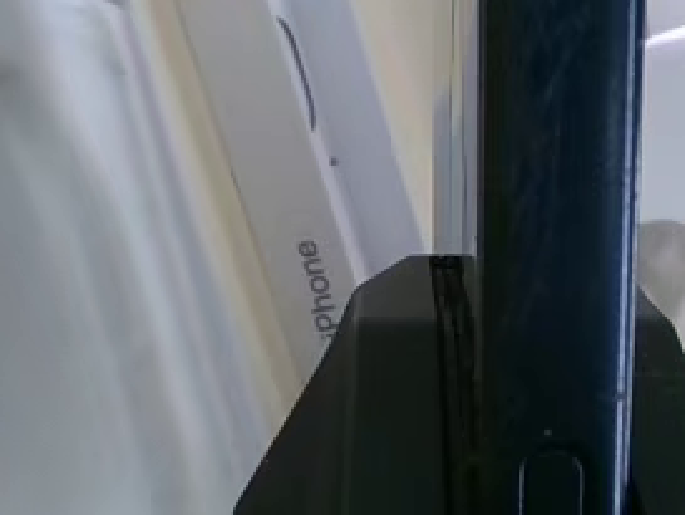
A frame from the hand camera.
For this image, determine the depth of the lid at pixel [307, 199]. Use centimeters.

28.2 cm

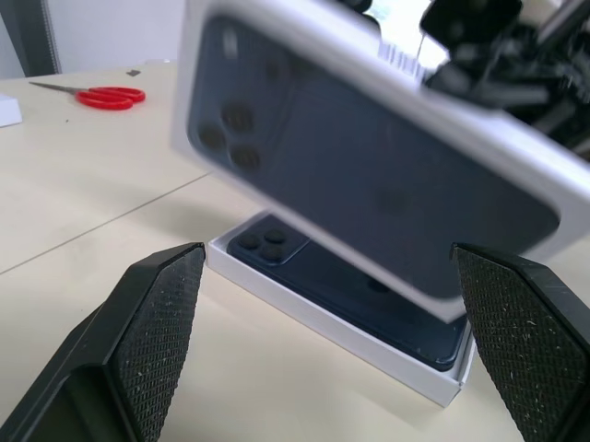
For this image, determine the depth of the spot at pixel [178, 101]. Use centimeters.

16.2 cm

